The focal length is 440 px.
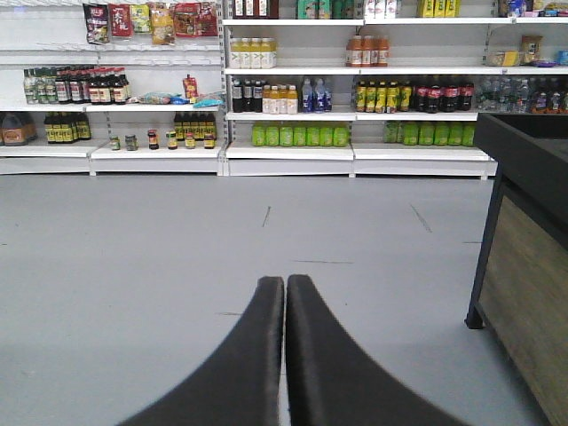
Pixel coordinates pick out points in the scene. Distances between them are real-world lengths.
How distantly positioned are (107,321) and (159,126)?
201.2 cm

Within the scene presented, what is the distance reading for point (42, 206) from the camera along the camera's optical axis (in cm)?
258.1

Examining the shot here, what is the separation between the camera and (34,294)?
5.761 feet

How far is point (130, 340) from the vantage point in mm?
1497

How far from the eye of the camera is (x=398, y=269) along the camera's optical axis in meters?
1.901

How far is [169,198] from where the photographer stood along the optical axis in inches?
105.51

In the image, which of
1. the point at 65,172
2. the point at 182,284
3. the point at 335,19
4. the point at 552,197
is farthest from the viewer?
the point at 65,172

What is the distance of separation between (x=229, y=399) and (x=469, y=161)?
123.86 inches

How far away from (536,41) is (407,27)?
83.9 centimetres

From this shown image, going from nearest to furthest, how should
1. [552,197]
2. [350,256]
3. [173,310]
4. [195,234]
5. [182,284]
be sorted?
[552,197] → [173,310] → [182,284] → [350,256] → [195,234]

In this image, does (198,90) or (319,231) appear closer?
(319,231)

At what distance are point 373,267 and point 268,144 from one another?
150.3 centimetres

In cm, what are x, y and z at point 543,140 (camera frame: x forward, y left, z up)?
(130.2, -77.1, 17.5)

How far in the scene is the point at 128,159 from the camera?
9.942 feet

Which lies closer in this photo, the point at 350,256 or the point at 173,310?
the point at 173,310

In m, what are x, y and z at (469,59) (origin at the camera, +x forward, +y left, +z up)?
(3.047, -1.291, 0.974)

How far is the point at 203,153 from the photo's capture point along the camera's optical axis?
9.991ft

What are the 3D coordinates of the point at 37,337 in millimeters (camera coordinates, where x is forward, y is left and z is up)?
(1514, 833, -471)

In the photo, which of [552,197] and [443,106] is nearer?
[552,197]

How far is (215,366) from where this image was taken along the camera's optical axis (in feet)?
0.244

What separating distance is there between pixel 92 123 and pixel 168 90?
64.0 centimetres

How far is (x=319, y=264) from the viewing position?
1.945m

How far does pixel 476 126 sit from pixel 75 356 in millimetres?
1459
